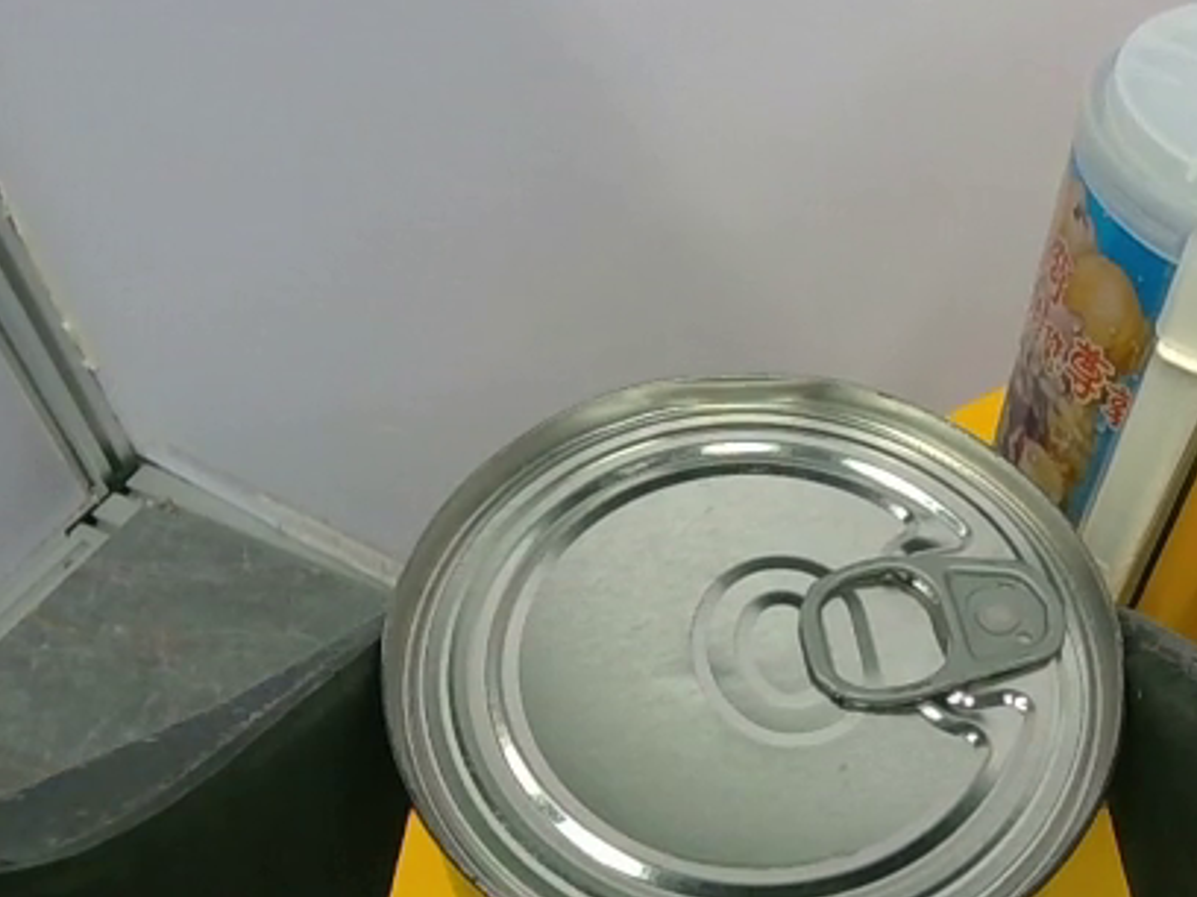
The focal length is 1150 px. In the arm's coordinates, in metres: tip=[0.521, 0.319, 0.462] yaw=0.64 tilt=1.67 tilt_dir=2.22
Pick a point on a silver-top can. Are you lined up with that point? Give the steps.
Silver-top can: at (752, 658)
Where the gripper would land if it went straight down: (754, 642)
Offset right in the image ≈ -0.001 m
Offset up in the image ≈ -0.020 m
Image right, in the arm's axes = (cos(yaw), sin(yaw)) = (cos(0.64), sin(0.64)) = (0.802, 0.597)
Image up, in the arm's axes = (-sin(yaw), cos(yaw)) = (-0.597, 0.802)
Move = offset right × image right + offset up × image up = -0.001 × (0.802, 0.597) + (-0.020) × (-0.597, 0.802) = (0.011, -0.017) m
Target = tip + move = (0.521, 0.319) + (0.011, -0.017) = (0.532, 0.302) m
Length of the move = √(0.011² + (-0.017)²) = 0.02025 m
Lined up (within 0.02 m)? 0.02025 ≥ 0.02, so no
